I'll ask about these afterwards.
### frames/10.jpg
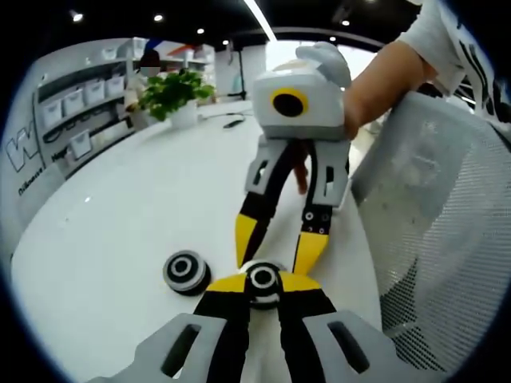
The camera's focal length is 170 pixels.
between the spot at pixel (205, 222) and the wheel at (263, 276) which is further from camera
spot at pixel (205, 222)
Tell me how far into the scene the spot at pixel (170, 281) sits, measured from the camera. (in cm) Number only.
11.7
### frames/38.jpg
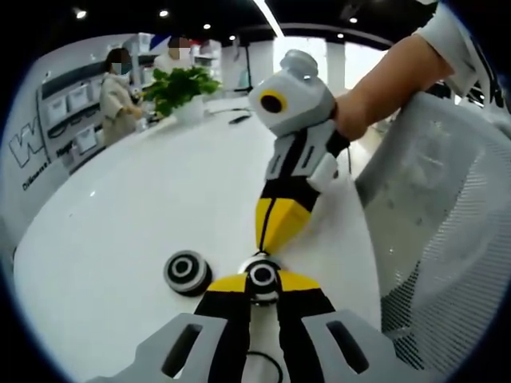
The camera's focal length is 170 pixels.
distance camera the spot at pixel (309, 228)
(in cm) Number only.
18.1
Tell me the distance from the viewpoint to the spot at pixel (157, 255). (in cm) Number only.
15.8
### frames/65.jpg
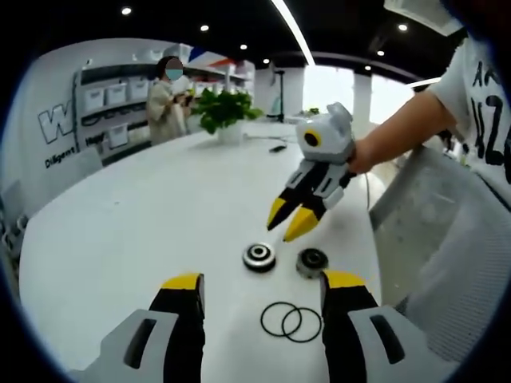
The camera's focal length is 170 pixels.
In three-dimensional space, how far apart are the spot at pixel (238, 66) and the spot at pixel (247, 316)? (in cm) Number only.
490.4
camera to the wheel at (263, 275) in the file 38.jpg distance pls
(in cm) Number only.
12.7
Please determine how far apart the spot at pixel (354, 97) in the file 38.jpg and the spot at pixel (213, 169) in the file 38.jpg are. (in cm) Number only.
26.2
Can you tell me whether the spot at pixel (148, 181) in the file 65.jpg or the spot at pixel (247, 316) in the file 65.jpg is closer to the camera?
spot at pixel (247, 316) in the file 65.jpg
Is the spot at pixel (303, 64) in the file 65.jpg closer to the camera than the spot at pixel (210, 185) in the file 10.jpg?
no
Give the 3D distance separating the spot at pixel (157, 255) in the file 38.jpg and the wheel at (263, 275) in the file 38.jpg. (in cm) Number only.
12.2
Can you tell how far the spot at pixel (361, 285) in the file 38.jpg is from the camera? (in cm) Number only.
12.0
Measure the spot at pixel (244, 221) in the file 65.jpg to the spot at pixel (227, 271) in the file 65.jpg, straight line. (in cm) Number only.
10.9
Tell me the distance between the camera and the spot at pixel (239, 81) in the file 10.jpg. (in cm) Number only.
169.7
